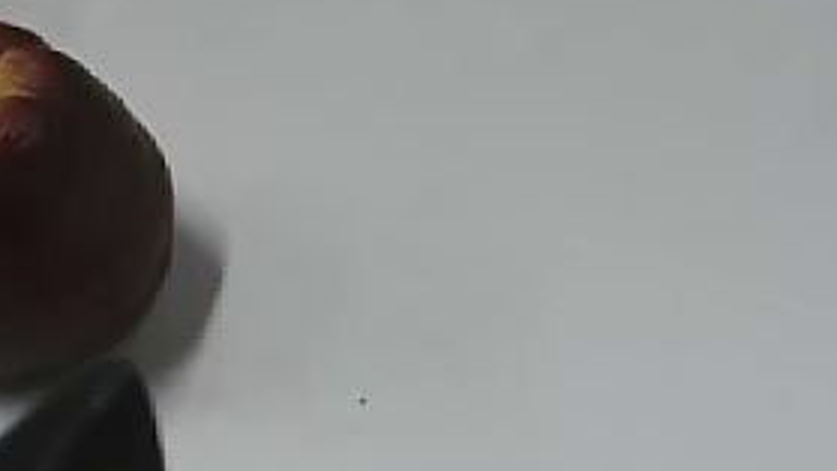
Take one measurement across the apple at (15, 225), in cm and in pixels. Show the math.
Actual size ≈ 8.6 cm
Edges: (15, 25), (15, 388)
Size in pixels = 388 - 25 = 363 px
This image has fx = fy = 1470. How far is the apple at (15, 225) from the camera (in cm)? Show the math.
Distance = focal length * actual size / size in pixels = 1470 * 8.6 / 363 = 34.8 cm
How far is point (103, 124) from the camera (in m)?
0.333
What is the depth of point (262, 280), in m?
0.374
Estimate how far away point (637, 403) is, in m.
0.350
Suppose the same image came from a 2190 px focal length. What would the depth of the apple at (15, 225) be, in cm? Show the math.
Distance = focal length * actual size / size in pixels = 2190 * 8.6 / 363 = 51.9 cm
